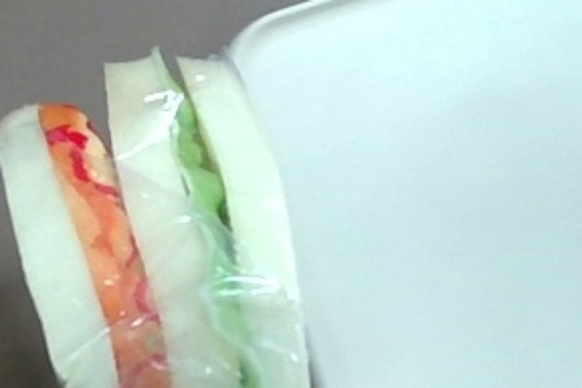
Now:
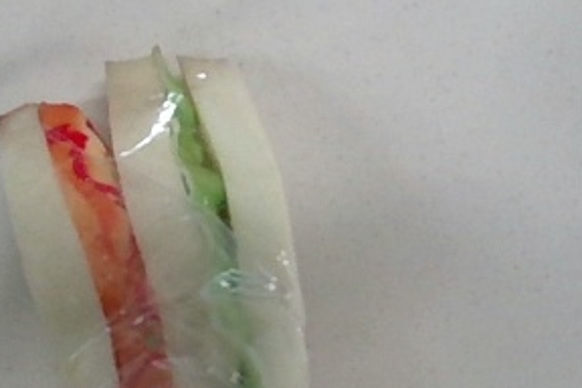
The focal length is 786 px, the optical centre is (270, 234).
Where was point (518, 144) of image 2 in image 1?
out of view
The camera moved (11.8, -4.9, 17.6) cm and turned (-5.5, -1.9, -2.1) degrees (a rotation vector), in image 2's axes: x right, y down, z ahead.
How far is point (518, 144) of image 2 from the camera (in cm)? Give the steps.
In image 1: out of view, so can't triangulate
Depth ≈ 18.8 cm
